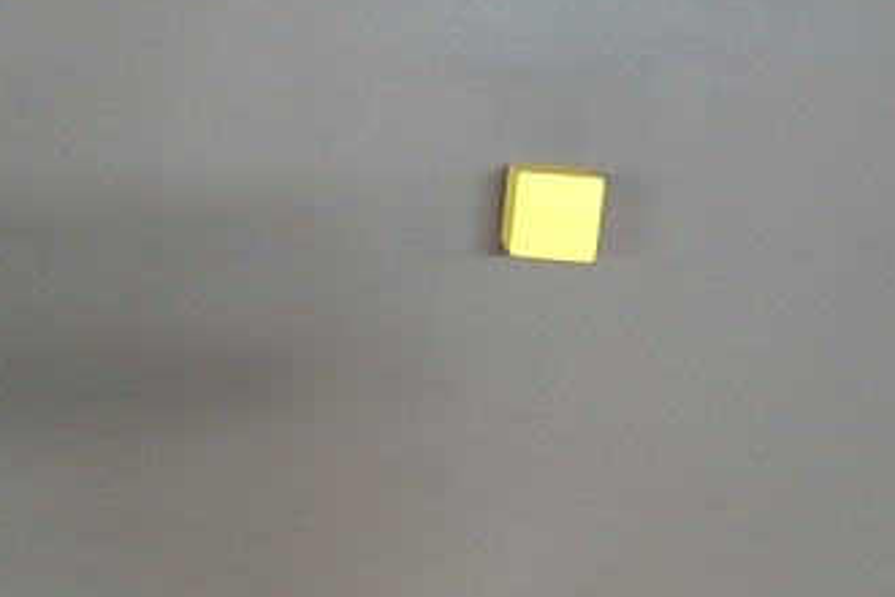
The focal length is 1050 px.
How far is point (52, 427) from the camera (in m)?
0.678
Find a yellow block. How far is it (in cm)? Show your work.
Location: (554, 204)
Endpoints: (506, 208), (601, 219)
Size in the image = sqrt((601 - 506)^2 + (219 - 208)^2) = 96 px
Real size ≈ 5.4 cm
Distance = focal length * real size / size in the image = 1050 * 5.4 / 96 = 59.1 cm
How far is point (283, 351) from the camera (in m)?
0.670
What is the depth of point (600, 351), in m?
0.673
